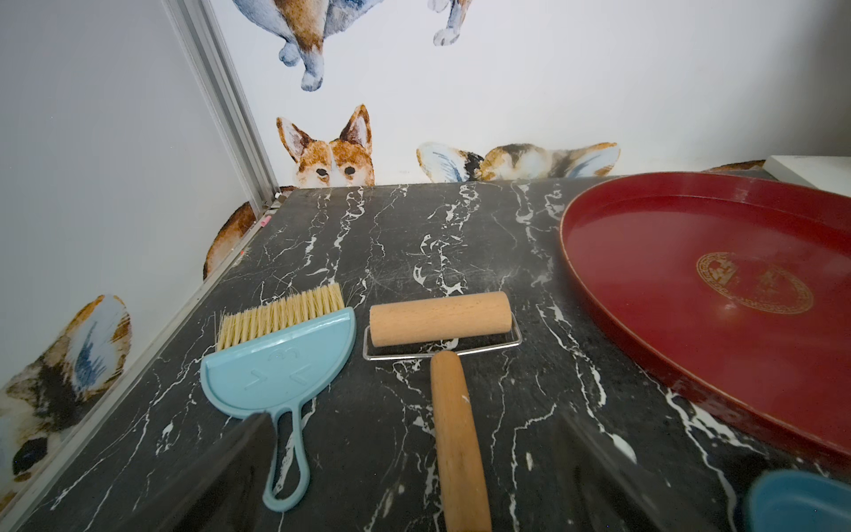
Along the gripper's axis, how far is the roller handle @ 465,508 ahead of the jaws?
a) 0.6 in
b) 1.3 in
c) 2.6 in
a
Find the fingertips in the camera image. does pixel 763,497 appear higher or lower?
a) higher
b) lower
b
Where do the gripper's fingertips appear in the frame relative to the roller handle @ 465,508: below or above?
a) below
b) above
b
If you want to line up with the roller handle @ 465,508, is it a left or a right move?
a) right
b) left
a
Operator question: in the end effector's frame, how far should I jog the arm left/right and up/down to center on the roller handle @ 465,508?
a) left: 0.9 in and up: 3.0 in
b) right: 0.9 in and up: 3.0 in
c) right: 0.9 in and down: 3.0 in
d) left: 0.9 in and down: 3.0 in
c
